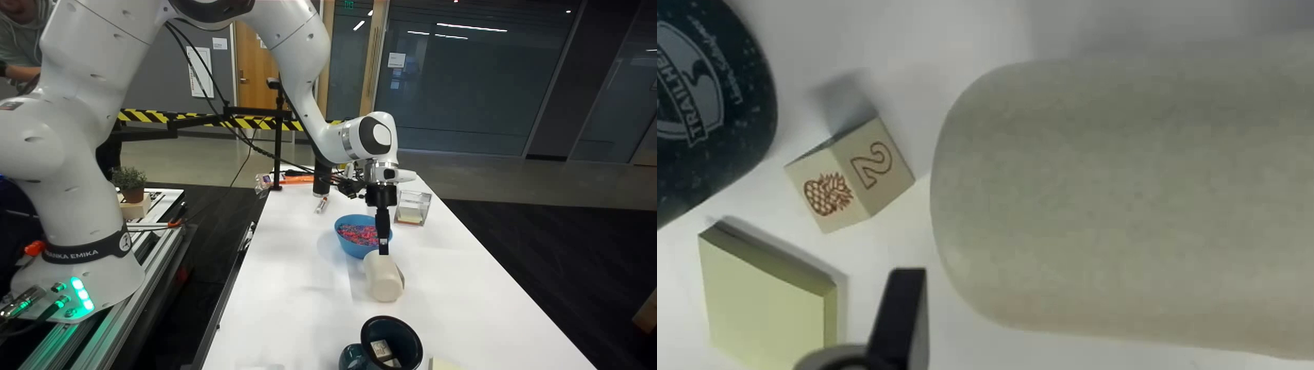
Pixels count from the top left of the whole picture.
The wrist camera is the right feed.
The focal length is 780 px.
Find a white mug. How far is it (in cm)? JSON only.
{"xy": [1148, 197], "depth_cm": 16.8}
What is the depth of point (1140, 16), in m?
0.228
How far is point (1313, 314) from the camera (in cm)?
15.7
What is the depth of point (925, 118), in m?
0.287
